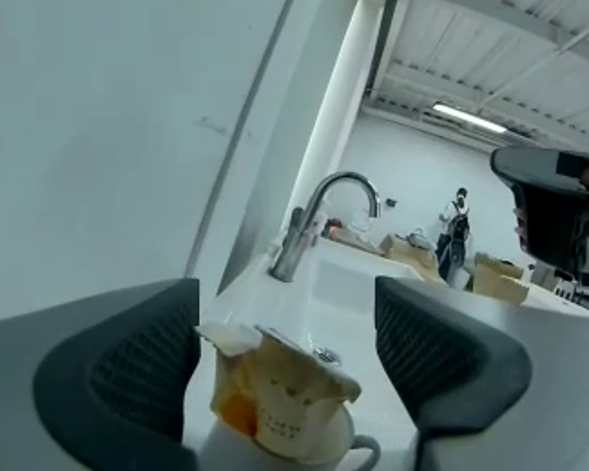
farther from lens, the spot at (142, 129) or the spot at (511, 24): spot at (511, 24)
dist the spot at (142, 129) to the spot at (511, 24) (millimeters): 2907
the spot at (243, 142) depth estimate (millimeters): 233
